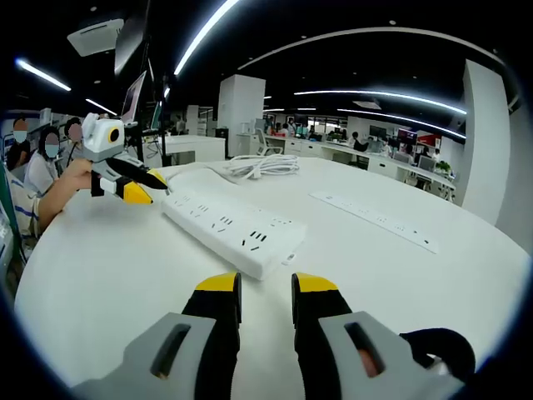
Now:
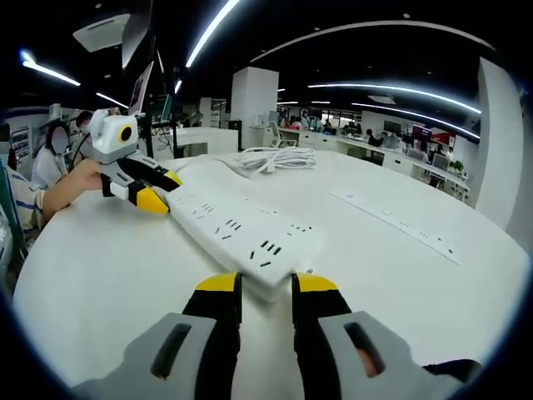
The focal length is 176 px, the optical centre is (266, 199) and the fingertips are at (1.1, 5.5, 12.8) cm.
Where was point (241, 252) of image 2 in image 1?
[234, 241]
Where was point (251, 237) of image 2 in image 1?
[241, 229]
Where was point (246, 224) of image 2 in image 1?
[236, 219]
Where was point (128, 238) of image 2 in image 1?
[126, 237]
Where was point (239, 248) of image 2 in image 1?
[232, 238]
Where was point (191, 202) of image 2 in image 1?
[188, 204]
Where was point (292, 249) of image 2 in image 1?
[276, 237]
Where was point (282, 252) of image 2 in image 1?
[268, 239]
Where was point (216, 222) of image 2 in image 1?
[212, 219]
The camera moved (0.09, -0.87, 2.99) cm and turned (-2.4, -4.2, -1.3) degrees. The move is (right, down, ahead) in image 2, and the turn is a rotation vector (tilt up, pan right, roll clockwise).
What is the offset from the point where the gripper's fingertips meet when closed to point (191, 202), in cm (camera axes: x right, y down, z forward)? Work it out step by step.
Same point in image 1: (188, 204)
Lens distortion: too large to triangulate
Estimated depth: about 20.6 cm
Right of the camera: about -9.2 cm
Down from the camera: about 0.4 cm
From the fingertips = (right, down, depth) - fingertips = (-9.2, 0.4, 20.6) - (1.1, 5.5, 12.8) = (-10.3, -5.1, 7.8) cm
Would the fingertips close on that exact spot? no
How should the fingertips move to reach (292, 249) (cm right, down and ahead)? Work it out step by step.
Same point in image 1: (276, 237)
Lens distortion: small
Without the rotation = (276, 237) rotated by (2.4, 4.2, 1.3) degrees = (288, 230)
Disparity in y = 230 - 249 = -19 px
Pixels from centre = 230 - 199 = 31 px
Depth = (focal length * move down - pixels from centre * move ahead) / disparity = (176 * (-0.87) - 31 * 2.99) / (-19) = (-153.12 - 92.69) / (-19) = -245.81 / (-19) = 12.9 cm
Right of the camera: about 2.0 cm
Down from the camera: about 3.8 cm
From the fingertips = (right, down, depth) - fingertips = (2.0, 3.8, 12.9) - (1.1, 5.5, 12.8) = (0.9, -1.7, 0.1) cm
Would the fingertips close on that exact spot? maybe
